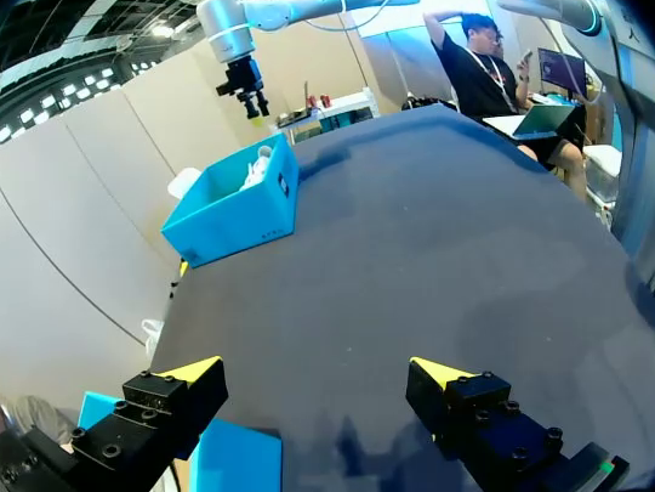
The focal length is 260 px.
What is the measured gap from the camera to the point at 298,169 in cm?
81.1

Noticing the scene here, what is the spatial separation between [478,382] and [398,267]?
1.082ft

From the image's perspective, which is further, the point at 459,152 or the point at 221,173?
the point at 221,173

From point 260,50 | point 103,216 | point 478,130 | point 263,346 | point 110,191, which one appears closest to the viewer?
point 263,346

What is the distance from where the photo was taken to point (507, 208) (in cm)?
39.7

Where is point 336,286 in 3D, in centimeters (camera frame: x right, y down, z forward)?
(1.5, 6.4, 41.0)

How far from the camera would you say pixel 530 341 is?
0.229 m

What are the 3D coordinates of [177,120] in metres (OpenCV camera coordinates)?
(-1.487, -1.299, 2.051)

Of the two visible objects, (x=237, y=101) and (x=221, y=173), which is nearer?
(x=221, y=173)

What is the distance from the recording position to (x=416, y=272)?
375mm

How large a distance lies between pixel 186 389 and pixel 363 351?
275mm

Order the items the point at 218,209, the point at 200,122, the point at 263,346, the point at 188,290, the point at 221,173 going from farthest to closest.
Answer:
the point at 200,122, the point at 221,173, the point at 188,290, the point at 218,209, the point at 263,346

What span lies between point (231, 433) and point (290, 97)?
2578 millimetres

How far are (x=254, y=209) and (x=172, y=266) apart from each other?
1912 millimetres

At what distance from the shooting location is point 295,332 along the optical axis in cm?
37.0

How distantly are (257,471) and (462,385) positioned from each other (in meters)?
0.249

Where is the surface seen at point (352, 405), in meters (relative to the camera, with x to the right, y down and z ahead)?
(0.031, 0.188, 0.262)

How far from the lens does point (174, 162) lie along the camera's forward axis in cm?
218.7

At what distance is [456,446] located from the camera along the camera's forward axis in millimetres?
55

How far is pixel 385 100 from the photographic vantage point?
2069 millimetres

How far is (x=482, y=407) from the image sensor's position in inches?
2.30

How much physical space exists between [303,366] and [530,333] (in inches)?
12.24
